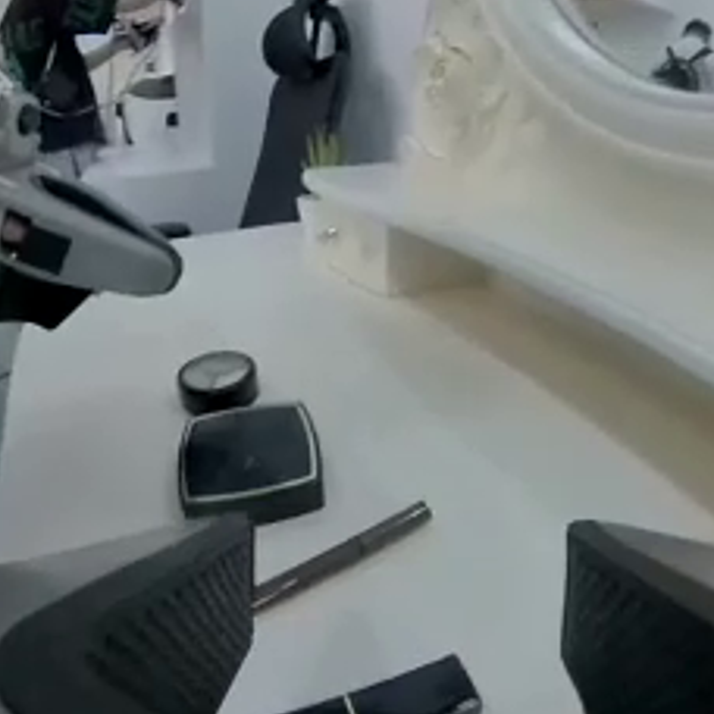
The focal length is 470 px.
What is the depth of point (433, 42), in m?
0.46
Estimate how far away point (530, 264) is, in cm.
25.3
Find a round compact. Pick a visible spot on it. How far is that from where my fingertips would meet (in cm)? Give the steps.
Where the fingertips would meet: at (387, 515), depth ~ 10.7 cm
Round compact: at (220, 380), depth ~ 26.8 cm
Forward = object depth - fingertip depth = 26.8 - 10.7 = 16.1 cm
Right of the fingertips ~ -11.0 cm
Down from the fingertips ~ -0.1 cm
Total distance = sqrt(forward**2 + right**2 + down**2) = sqrt(16.1**2 + (-11.0)**2 + (-0.1)**2) = 19.5 cm
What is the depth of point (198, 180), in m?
1.20
